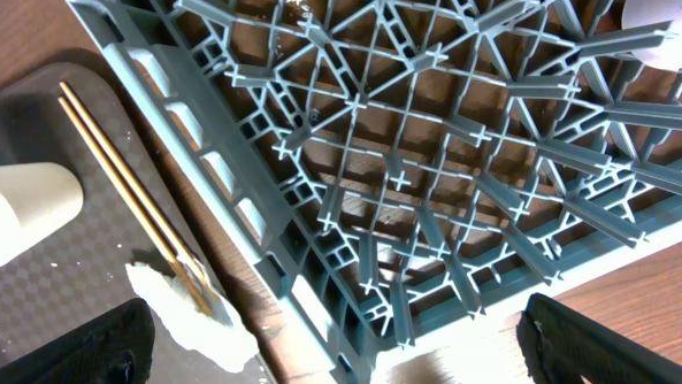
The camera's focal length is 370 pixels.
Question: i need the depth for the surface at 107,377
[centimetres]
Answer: 8.0 centimetres.

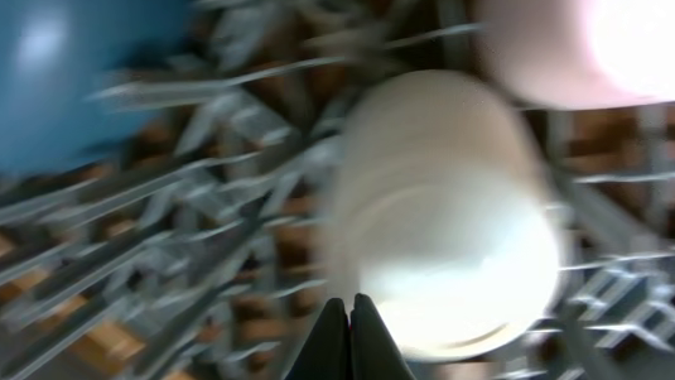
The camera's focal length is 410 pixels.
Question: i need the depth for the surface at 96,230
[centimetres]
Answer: 25.4 centimetres.

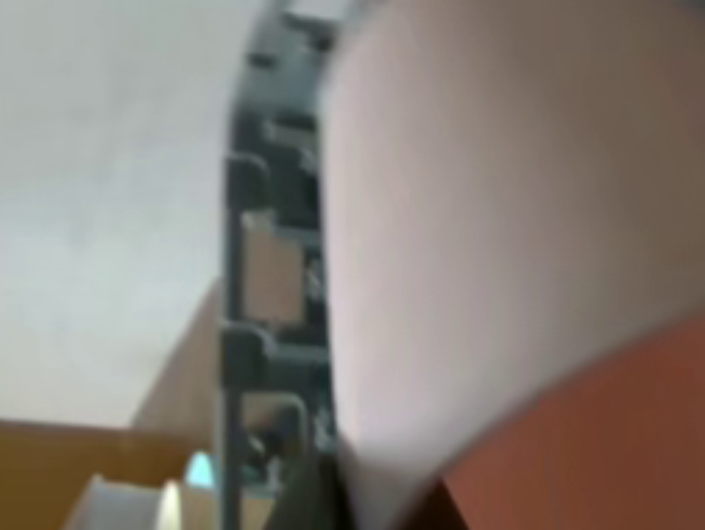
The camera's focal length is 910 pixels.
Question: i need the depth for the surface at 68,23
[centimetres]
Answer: 57.8 centimetres.

